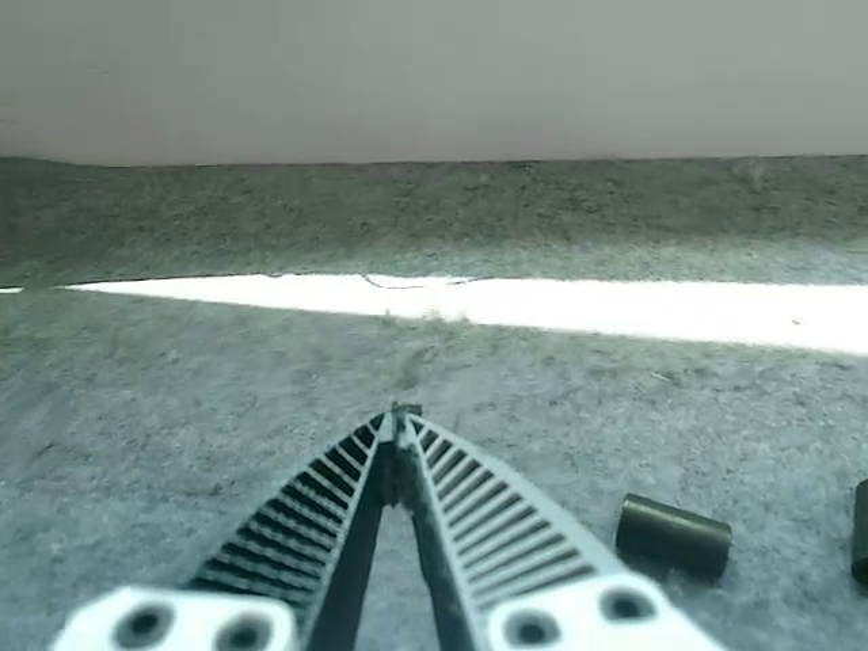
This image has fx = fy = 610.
[request] Give your best guess for how wide the sleeve at x=674, y=533 is. Roughly is fine. Tell me briefly.
[reply] 2 cm, roughly.
[request] How far into the scene is the sleeve at x=674, y=533, counting from the camera? Roughly is fine. Tell me briefly.
[reply] Maybe 20 cm.
